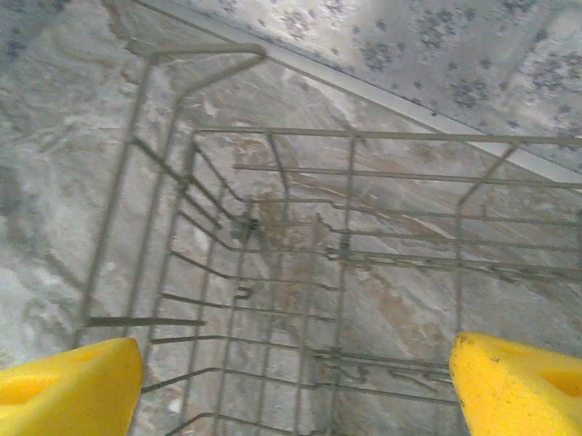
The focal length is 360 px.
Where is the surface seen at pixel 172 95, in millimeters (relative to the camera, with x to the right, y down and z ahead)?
(-165, -169, 487)

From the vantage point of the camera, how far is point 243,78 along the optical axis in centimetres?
48.2

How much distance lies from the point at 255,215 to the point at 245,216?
1.8 cm

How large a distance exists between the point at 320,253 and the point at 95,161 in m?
0.324

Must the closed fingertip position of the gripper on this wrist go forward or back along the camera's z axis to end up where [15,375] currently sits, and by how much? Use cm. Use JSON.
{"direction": "back", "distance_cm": 2.2}

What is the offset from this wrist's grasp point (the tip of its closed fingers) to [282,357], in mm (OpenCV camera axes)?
(-11, 108, 271)

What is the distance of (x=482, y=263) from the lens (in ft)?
1.212

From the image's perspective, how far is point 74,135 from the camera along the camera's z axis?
48.7 centimetres

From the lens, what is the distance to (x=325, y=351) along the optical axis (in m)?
0.358

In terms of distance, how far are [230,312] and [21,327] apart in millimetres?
252

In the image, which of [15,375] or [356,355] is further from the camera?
[356,355]

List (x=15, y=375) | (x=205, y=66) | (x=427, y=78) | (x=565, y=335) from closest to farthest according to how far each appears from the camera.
1. (x=15, y=375)
2. (x=565, y=335)
3. (x=427, y=78)
4. (x=205, y=66)

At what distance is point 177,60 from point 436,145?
37.3 cm

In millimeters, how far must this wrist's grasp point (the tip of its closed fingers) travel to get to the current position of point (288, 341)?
291

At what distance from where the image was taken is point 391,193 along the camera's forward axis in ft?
1.330

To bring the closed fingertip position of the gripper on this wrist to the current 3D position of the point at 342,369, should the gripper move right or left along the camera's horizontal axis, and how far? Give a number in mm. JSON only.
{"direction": "right", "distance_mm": 49}

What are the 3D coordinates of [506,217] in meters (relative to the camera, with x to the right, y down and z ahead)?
(0.231, -0.001, 0.380)

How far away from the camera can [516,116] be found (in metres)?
0.387

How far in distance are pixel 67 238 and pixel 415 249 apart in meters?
0.415

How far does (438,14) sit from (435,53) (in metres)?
0.046

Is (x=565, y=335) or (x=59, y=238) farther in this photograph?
(x=59, y=238)

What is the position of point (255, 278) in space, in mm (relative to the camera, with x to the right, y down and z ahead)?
(-41, 66, 394)

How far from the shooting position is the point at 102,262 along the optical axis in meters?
0.422

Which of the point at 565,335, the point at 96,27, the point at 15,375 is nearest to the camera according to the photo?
the point at 15,375

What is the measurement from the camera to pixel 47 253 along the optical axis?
0.434 meters

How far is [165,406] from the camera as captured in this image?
363mm
